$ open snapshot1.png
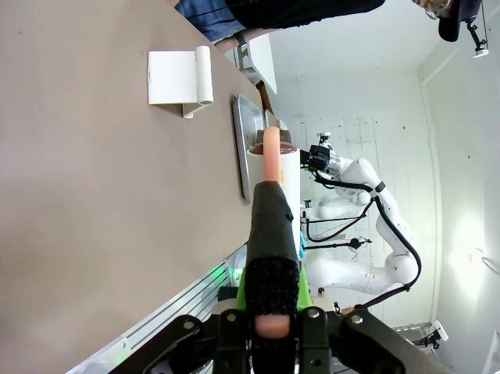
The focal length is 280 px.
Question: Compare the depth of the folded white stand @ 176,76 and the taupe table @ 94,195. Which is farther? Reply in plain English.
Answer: Farther: the folded white stand

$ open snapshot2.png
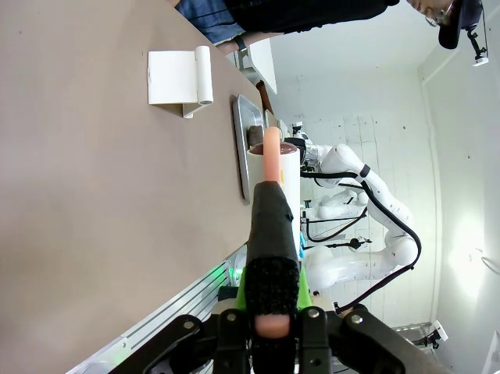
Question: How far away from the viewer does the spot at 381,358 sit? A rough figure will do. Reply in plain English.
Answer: The depth is 0.08 metres.

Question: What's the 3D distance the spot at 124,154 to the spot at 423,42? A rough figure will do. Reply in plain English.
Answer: It's about 3.49 metres.

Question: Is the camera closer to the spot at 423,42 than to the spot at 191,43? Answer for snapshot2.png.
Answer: Nope.

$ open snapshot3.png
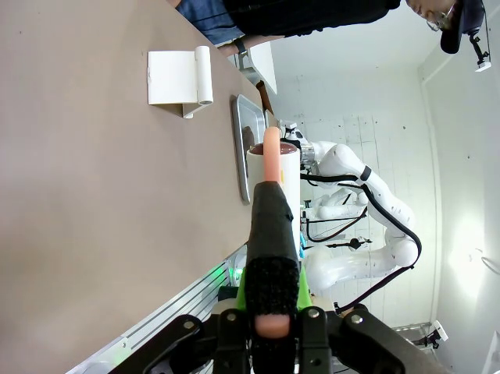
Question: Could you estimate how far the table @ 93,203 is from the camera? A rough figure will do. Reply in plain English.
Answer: About 0.32 metres from the camera.

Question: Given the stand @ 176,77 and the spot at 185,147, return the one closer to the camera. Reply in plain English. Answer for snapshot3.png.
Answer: The stand @ 176,77, it seems.

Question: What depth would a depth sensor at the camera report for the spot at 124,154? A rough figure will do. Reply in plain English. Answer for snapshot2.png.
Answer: 0.38 metres.

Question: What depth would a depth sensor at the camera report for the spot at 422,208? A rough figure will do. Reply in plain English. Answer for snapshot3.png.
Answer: Around 3.28 metres.

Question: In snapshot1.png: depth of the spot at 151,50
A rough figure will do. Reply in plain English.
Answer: Looks like 0.46 metres.

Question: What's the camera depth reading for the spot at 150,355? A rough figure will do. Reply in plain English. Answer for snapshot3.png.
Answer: Maybe 0.08 metres.

